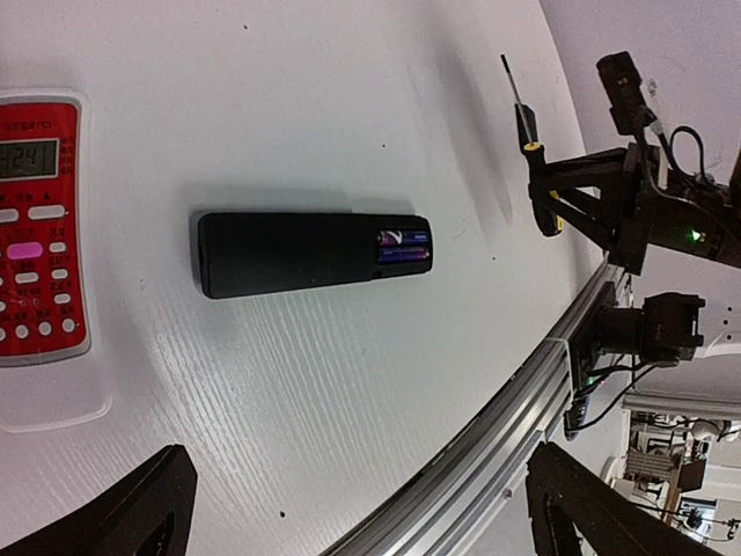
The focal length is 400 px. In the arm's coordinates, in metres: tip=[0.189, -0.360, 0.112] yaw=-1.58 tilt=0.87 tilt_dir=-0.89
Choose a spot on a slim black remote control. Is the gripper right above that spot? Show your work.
Slim black remote control: at (312, 254)
Where the gripper would land: (209, 394)
Error right in the picture ≈ 0.047 m
Error up in the picture ≈ 0.067 m
Picture right, in the arm's axes = (cos(yaw), sin(yaw)) = (cos(-1.58), sin(-1.58)) = (-0.009, -1.000)
Picture up, in the arm's axes = (-sin(yaw), cos(yaw)) = (1.000, -0.009)
Move = error right × picture right + error up × picture up = 0.047 × (-0.009, -1.000) + 0.067 × (1.000, -0.009) = (0.067, -0.048) m
Target = tip + move = (0.189, -0.360) + (0.067, -0.048) = (0.256, -0.408) m
Distance to move = √(0.067² + (-0.048)²) = 0.082 m
Lined up (within 0.02 m)? 0.082 ≥ 0.02, so no
